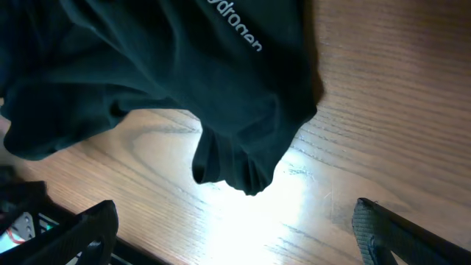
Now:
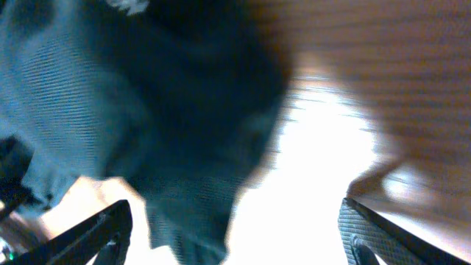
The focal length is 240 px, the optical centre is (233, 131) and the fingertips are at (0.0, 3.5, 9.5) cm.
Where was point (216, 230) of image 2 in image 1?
[270, 163]
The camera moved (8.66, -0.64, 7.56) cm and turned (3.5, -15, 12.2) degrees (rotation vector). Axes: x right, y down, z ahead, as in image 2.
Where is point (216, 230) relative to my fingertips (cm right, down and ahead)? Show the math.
Same point in image 1: (270, 163)
Lens distortion: small
Corrected for the turn = (270, 163) rotated by (-3.5, 15, -12.2) degrees = (347, 165)
Parallax in x = 347 - 216 = 131 px
Pixels from centre = 347 - 233 = 114 px
Depth = (focal length · move right - pixels from centre · move ahead) / parallax = (240 · 8.66 - 114 · 7.56) / 131 = (2078.4 - 861.84) / 131 = 1216.56 / 131 = 9.3 cm
Right of the camera = (x - centre x) · depth / focal length = (216 - 233) · 9.3 / 240 = -0.7 cm
Down from the camera = (y - centre y) · depth / focal length = (230 - 131) · 9.3 / 240 = 3.8 cm
Offset = (right, down, depth) - fingertips = (-0.7, 3.8, 9.3) - (0.0, 3.5, 9.5) = (-0.7, 0.3, -0.2) cm
Between the fingers? yes
